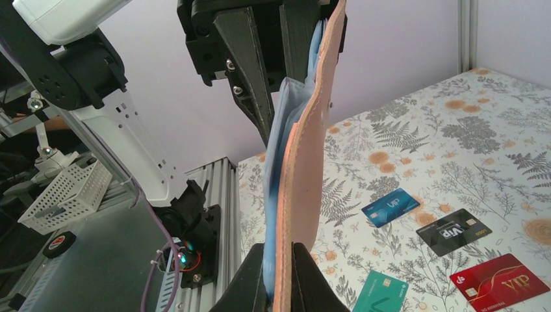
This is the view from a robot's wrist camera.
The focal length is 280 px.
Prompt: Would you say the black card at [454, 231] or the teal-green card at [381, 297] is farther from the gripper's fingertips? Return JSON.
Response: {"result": "black card"}

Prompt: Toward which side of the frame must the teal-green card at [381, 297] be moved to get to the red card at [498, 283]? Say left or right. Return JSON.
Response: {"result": "right"}

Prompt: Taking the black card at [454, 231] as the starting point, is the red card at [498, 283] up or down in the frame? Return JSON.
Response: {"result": "down"}

